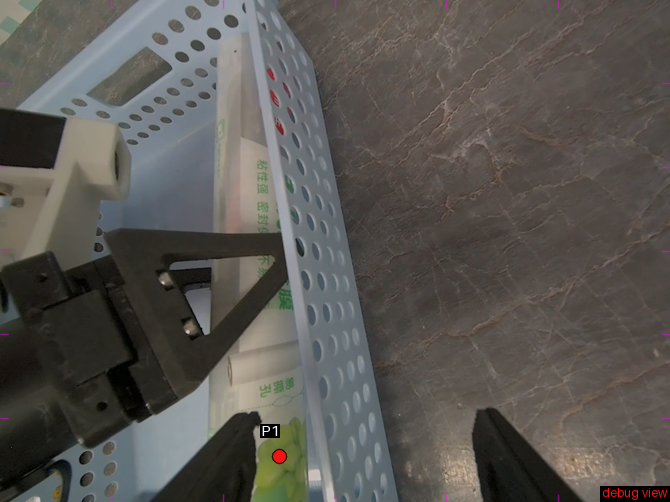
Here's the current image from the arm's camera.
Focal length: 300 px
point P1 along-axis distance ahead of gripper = 28mm
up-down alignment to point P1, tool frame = down by 53mm
